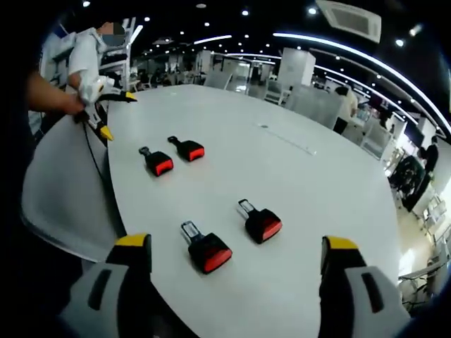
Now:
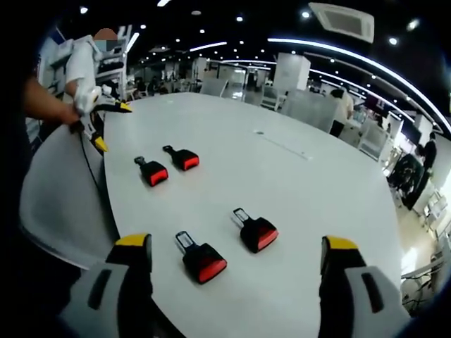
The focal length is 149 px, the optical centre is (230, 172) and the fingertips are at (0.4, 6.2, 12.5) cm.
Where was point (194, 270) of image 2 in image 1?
[200, 260]
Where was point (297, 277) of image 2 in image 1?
[299, 269]
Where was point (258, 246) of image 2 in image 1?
[263, 236]
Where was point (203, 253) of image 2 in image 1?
[208, 243]
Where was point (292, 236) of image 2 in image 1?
[295, 229]
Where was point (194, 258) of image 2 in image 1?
[200, 249]
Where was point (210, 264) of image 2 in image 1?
[215, 254]
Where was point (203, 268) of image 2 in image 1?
[208, 258]
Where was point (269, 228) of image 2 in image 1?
[274, 219]
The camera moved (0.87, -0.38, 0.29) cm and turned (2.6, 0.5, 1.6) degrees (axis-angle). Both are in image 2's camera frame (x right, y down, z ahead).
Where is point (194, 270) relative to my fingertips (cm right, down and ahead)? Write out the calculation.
Same point in image 1: (200, 260)
Lens distortion: too large to triangulate
Estimated depth ≈ 16.1 cm
Right of the camera ≈ -4.7 cm
Down from the camera ≈ 12.9 cm
Offset = (right, down, depth) − fingertips = (-4.7, 12.9, 16.1) − (0.4, 6.2, 12.5) = (-5.1, 6.7, 3.6) cm
Between the fingers? no
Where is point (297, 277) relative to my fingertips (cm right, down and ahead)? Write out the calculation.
Same point in image 1: (299, 269)
Lens distortion: too large to triangulate
Estimated depth ≈ 17.3 cm
Right of the camera ≈ 10.4 cm
Down from the camera ≈ 16.2 cm
Offset = (right, down, depth) − fingertips = (10.4, 16.2, 17.3) − (0.4, 6.2, 12.5) = (10.0, 10.0, 4.8) cm
Between the fingers? no
